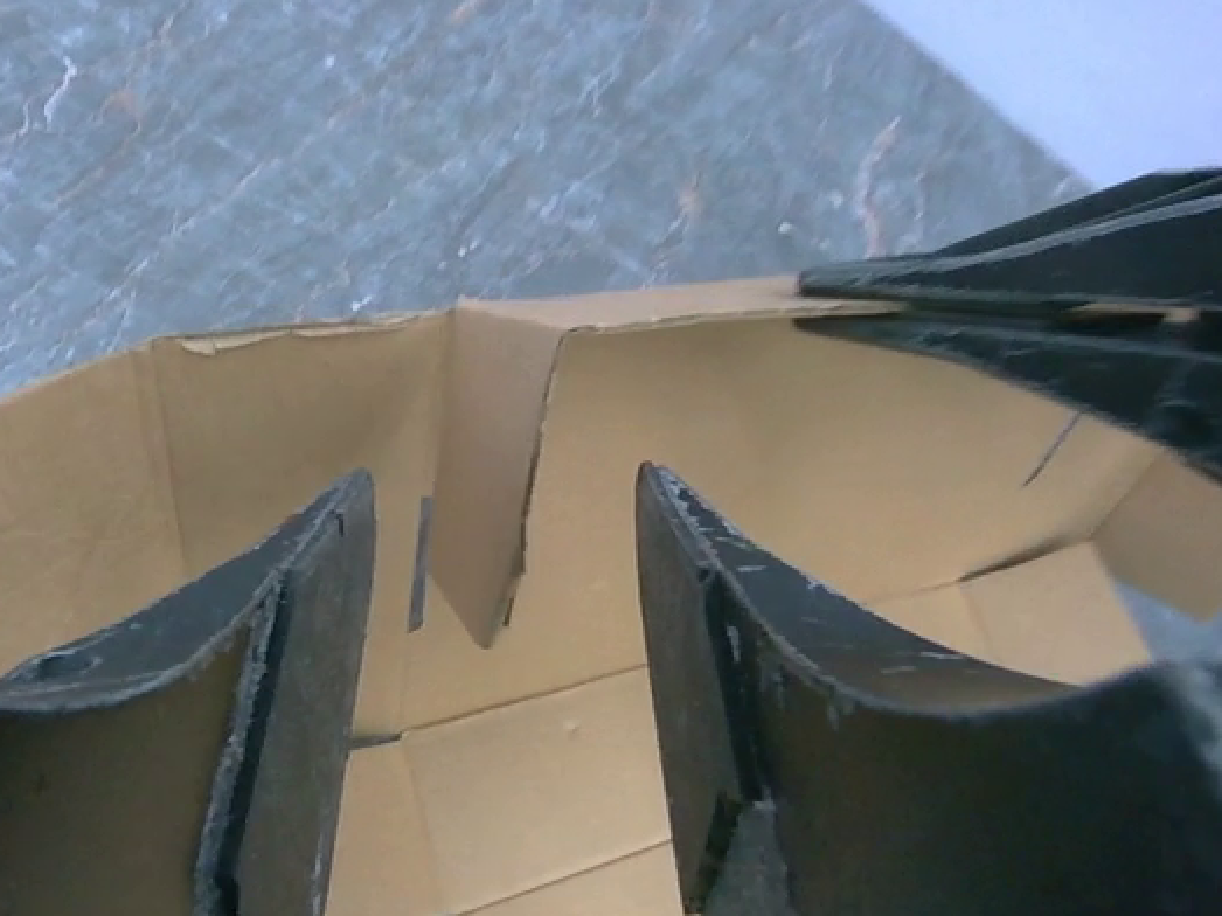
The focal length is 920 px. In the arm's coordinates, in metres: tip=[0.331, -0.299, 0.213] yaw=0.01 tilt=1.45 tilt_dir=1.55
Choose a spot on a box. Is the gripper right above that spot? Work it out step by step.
Box: at (966, 508)
Where the gripper would land: (452, 601)
Error right in the picture ≈ 0.218 m
Error up in the picture ≈ 0.086 m
Picture right, in the arm's axes = (cos(yaw), sin(yaw)) = (cos(0.01), sin(0.01)) = (1.000, 0.010)
Picture up, in the arm's axes = (-sin(yaw), cos(yaw)) = (-0.010, 1.000)
Move = error right · picture right + error up · picture up = 0.218 · (1.000, 0.010) + 0.086 · (-0.010, 1.000) = (0.217, 0.088) m
Target = tip + move = (0.331, -0.299) + (0.217, 0.088) = (0.548, -0.211) m
Distance to move = √(0.217² + 0.088²) = 0.234 m
Lined up (within 0.02 m)? 0.234 ≥ 0.02, so no
